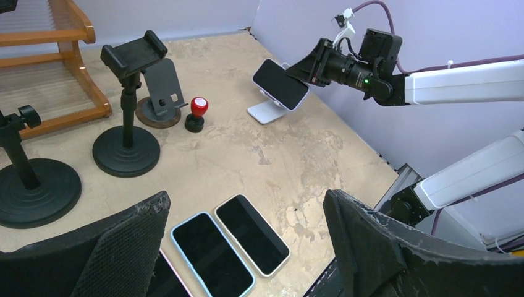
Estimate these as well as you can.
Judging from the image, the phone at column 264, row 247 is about 15.1 cm long.
